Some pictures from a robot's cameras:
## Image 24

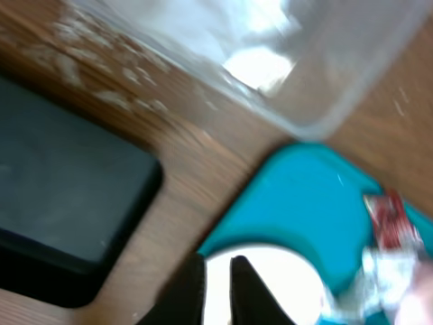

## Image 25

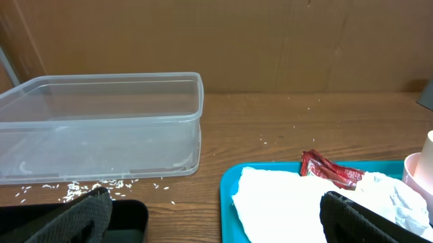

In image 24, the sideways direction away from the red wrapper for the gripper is left.
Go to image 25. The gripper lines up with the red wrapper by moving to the right.
